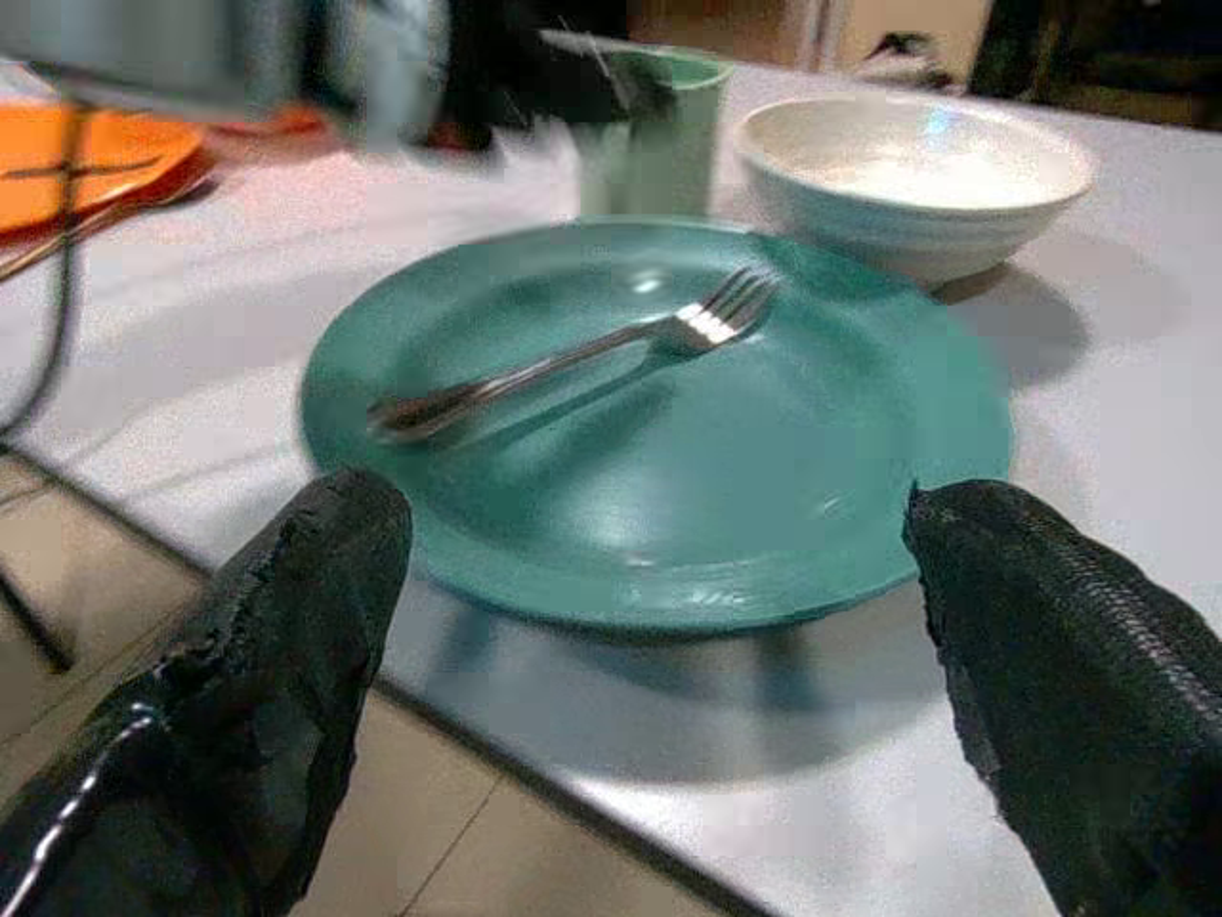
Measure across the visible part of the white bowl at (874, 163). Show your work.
True span ≈ 13.9 cm
Edge pixels: (750, 115), (1042, 228)
Span in pixels = √((1042 - 750)² + (228 - 115)²) = 313 px
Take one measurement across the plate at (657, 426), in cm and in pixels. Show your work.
True span ≈ 21.4 cm
Edge pixels: (304, 426), (1009, 426)
Span in pixels = 1009 - 304 = 705 px
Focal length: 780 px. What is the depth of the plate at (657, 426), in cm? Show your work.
Distance from the camera = focal length · true span / span in pixels = 780 · 21.4 / 705 = 23.7 cm
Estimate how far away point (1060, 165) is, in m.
0.346
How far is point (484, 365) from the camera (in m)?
0.287
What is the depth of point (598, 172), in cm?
38.8
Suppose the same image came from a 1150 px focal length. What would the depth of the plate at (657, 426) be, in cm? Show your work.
Distance from the camera = focal length · true span / span in pixels = 1150 · 21.4 / 705 = 34.9 cm
